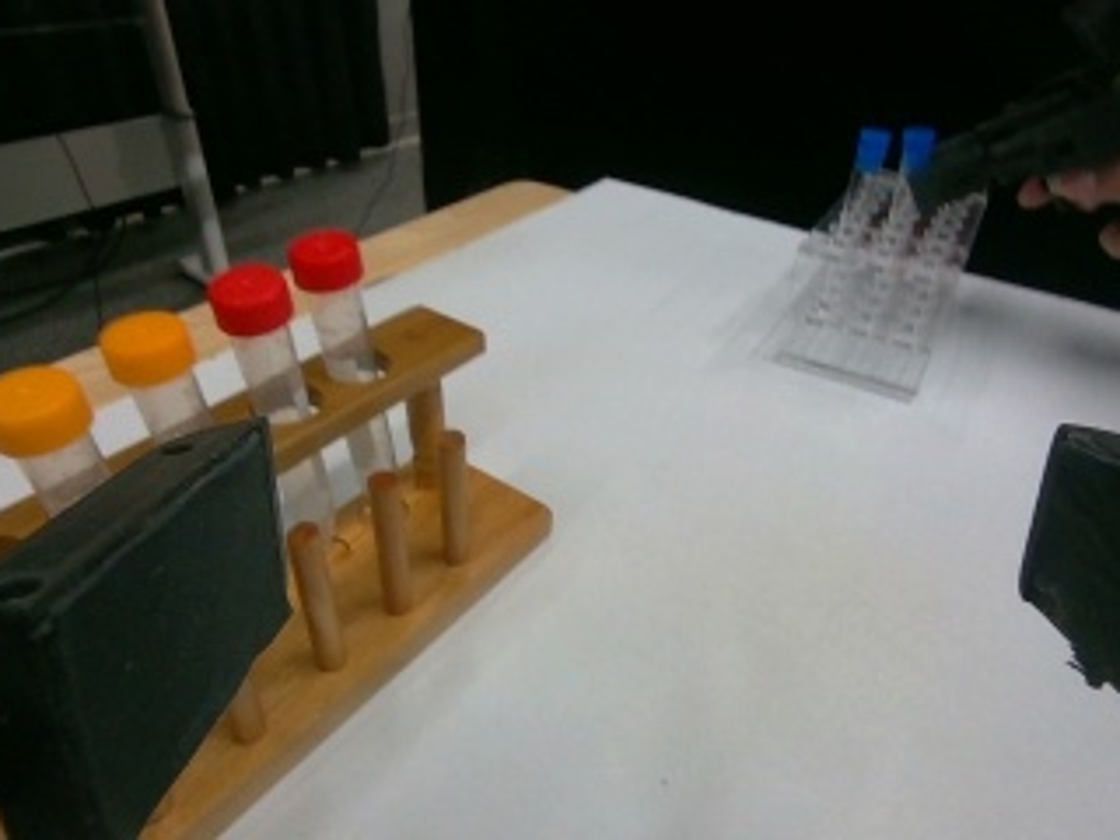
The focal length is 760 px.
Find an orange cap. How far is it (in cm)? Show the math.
Pixel: (33, 411)
Edges: (13, 372), (52, 450)
Span in the image = √((52 − 13)² + (450 − 372)²) = 87 px
Real span ≈ 2.0 cm
Depth = focal length × real span ÷ span in the image = 760 × 2.0 ÷ 87 = 17.5 cm
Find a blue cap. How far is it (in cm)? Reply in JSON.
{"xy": [873, 148], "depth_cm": 42.1}
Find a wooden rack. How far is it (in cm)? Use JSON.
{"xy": [460, 530], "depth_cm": 27.3}
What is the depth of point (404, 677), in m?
0.260
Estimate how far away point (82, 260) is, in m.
1.875
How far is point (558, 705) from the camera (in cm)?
25.4
